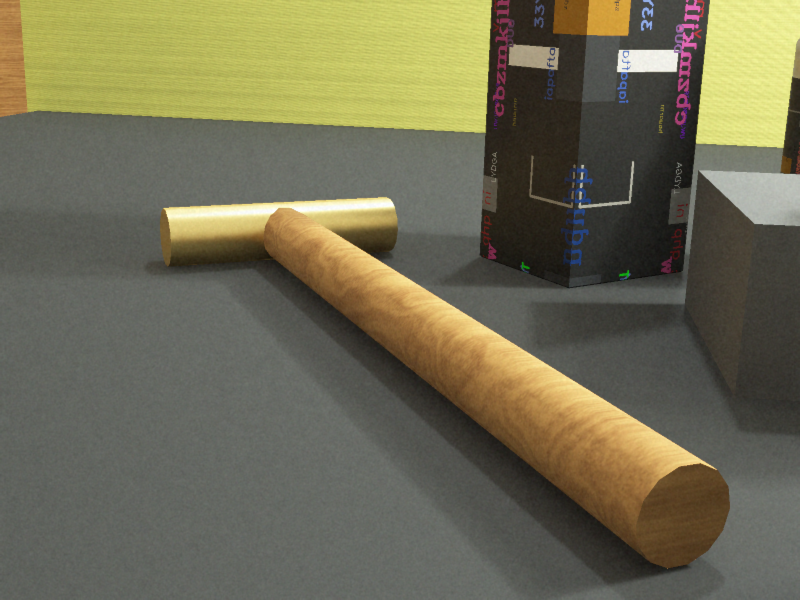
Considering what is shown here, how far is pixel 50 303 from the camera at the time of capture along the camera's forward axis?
426 millimetres

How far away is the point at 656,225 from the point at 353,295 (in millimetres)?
172

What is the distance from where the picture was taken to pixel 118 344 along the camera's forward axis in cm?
37.8

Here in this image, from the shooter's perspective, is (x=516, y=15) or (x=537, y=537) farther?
(x=516, y=15)

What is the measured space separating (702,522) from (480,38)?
0.834 metres

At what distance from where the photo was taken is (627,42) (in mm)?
451

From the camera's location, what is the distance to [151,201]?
2.111 ft

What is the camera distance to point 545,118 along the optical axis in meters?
0.468

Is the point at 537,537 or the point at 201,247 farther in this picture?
the point at 201,247

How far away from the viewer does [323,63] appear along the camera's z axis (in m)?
1.051

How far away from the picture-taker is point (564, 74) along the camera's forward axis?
0.453 metres

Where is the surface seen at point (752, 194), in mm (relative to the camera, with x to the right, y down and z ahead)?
(126, -38, 379)

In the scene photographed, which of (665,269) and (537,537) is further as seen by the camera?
(665,269)

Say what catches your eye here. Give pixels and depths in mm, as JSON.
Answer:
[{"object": "hammer", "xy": [473, 368], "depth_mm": 301}]

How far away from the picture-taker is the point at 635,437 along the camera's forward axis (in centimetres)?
24.2

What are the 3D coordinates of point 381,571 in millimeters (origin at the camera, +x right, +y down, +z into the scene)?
(-4, 59, 232)

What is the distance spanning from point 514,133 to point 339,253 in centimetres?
12.0

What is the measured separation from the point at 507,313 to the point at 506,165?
9.6cm
